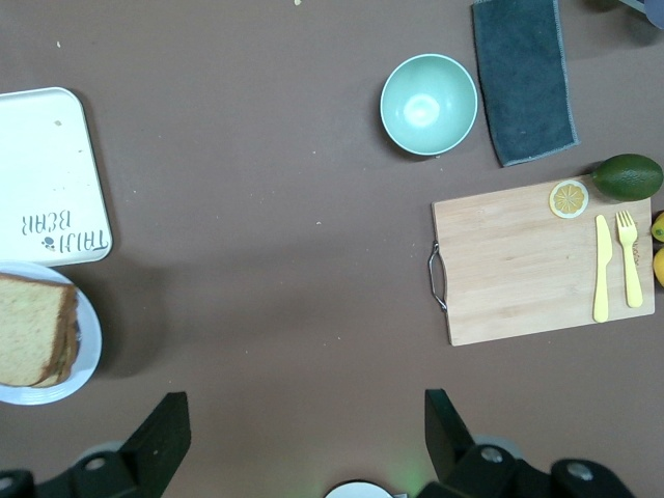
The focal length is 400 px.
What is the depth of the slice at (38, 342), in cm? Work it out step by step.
True span ≈ 14.1 cm
Opposite edges: (38, 280), (38, 382)
Apparent span = 382 − 280 = 102 px
Depth = focal length × true span ÷ apparent span = 400 × 14.1 ÷ 102 = 55.3 cm
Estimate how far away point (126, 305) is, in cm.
66.1
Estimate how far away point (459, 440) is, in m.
0.11
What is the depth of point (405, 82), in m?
0.57
